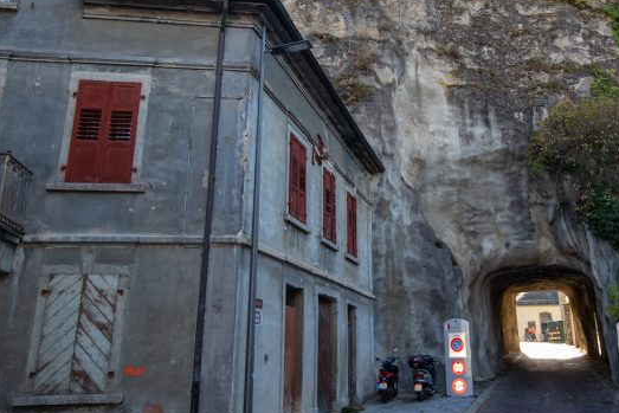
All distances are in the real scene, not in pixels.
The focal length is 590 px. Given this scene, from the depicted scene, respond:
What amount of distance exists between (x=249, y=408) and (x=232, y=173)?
11.9ft

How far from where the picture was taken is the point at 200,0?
10517 millimetres

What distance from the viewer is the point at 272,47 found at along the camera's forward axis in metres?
10.7

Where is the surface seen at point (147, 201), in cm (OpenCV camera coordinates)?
(-258, -12, 990)

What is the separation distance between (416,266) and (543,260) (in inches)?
263

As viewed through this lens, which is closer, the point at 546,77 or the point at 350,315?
the point at 350,315

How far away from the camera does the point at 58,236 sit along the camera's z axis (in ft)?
31.9

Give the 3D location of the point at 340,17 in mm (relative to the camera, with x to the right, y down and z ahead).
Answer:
(1154, -6926, 20811)

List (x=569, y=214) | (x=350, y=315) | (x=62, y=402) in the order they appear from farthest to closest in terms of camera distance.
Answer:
(x=569, y=214) > (x=350, y=315) > (x=62, y=402)

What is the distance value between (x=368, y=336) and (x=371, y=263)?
2490 mm

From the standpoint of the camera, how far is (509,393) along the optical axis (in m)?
18.9

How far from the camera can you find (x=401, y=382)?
1868cm

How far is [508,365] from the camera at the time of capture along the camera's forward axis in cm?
2910

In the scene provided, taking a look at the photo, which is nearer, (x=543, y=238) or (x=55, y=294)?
(x=55, y=294)

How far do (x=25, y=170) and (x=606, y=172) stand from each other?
16836 millimetres

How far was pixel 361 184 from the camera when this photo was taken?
61.9 ft

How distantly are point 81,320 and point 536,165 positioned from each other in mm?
16389

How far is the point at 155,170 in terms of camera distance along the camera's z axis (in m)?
10.0

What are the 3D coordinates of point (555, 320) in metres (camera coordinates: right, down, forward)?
(27.24, 12.44, 63.32)

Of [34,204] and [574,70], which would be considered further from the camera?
[574,70]

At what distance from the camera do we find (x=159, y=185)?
32.7 feet

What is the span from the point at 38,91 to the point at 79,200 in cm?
210

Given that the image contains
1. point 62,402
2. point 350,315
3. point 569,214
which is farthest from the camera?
point 569,214
